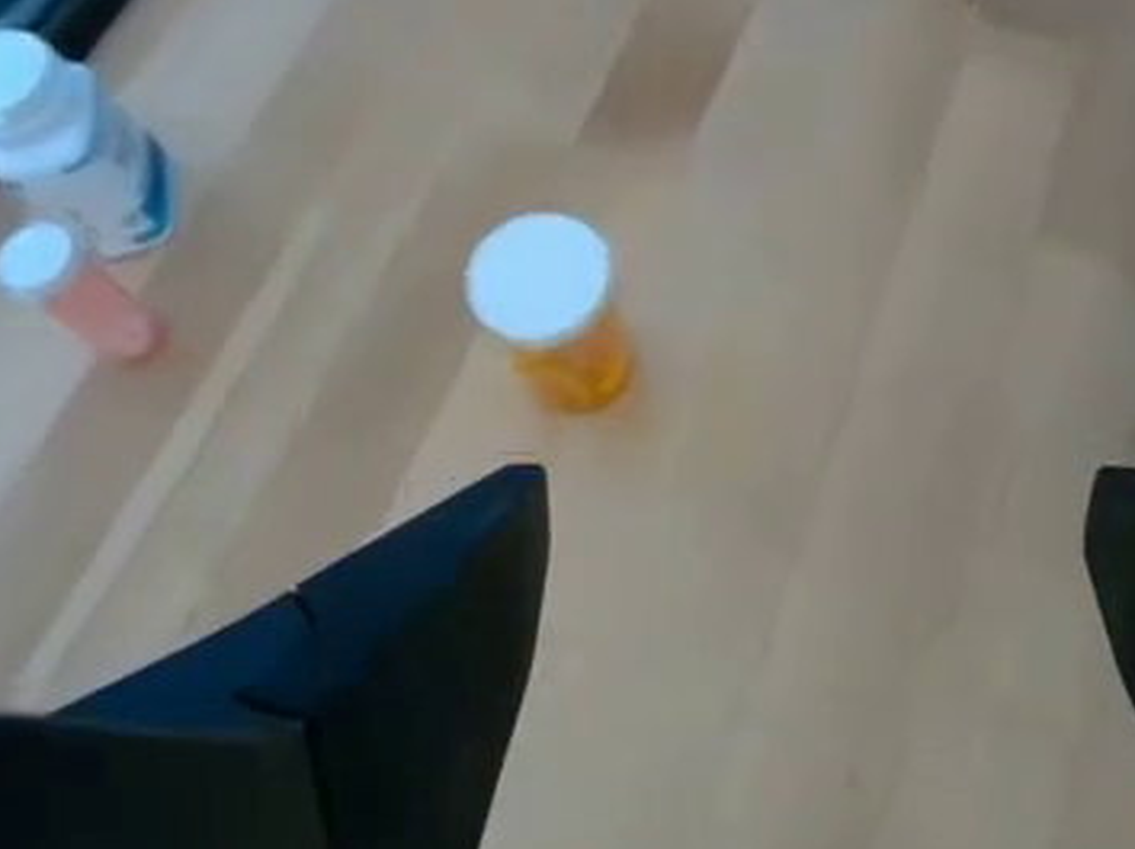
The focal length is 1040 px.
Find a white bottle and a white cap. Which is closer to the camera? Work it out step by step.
White bottle: at (75, 152), depth ≈ 37.2 cm
White cap: at (537, 277), depth ≈ 32.0 cm
Depths: 32.0 < 37.2
Closer to the camera: white cap
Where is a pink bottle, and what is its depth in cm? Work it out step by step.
Pixel: (46, 270)
Edge pixels: (10, 235), (137, 358)
Size in the image = √((137 - 10)² + (358 - 235)²) = 177 px
Real size ≈ 6.1 cm
Depth = focal length · real size / size in the image = 1040 · 6.1 / 177 = 35.8 cm
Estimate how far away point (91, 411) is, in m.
0.389
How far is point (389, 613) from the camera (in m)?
0.073
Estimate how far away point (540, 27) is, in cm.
45.9
